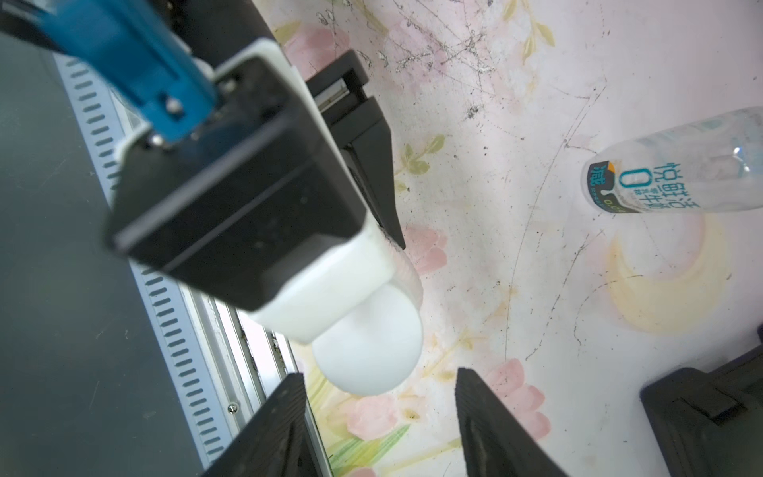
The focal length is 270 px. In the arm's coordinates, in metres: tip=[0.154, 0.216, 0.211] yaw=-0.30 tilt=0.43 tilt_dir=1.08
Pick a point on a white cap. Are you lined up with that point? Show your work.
White cap: at (371, 343)
Spot straight below the gripper: (379, 385)
Offset right in the image: about -0.003 m
Offset up in the image: about 0.018 m
Image right, in the arm's axes = (cos(yaw), sin(yaw)) = (cos(-0.30), sin(-0.30)) = (0.955, -0.296)
Image up, in the arm's axes = (-sin(yaw), cos(yaw)) = (0.296, 0.955)
Move = offset right * image right + offset up * image up = -0.003 * (0.955, -0.296) + 0.018 * (0.296, 0.955) = (0.002, 0.018) m
New position = tip + move = (0.154, 0.216) + (0.002, 0.018) = (0.156, 0.234) m
Distance to move = sqrt(0.002^2 + 0.018^2) = 0.018 m
Lined up (within 0.02 m)? 0.018 < 0.02, so yes
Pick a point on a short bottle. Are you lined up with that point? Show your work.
Short bottle: at (668, 173)
Spot straight below the gripper: (379, 385)
Offset right in the image: about 0.240 m
Offset up in the image: about 0.091 m
Image right, in the arm's axes = (cos(yaw), sin(yaw)) = (cos(-0.30), sin(-0.30)) = (0.955, -0.296)
Image up, in the arm's axes = (-sin(yaw), cos(yaw)) = (0.296, 0.955)
Move = offset right * image right + offset up * image up = 0.240 * (0.955, -0.296) + 0.091 * (0.296, 0.955) = (0.256, 0.016) m
New position = tip + move = (0.154, 0.216) + (0.256, 0.016) = (0.410, 0.232) m
Distance to move = sqrt(0.256^2 + 0.016^2) = 0.256 m
Lined up (within 0.02 m)? 0.256 >= 0.02, so no
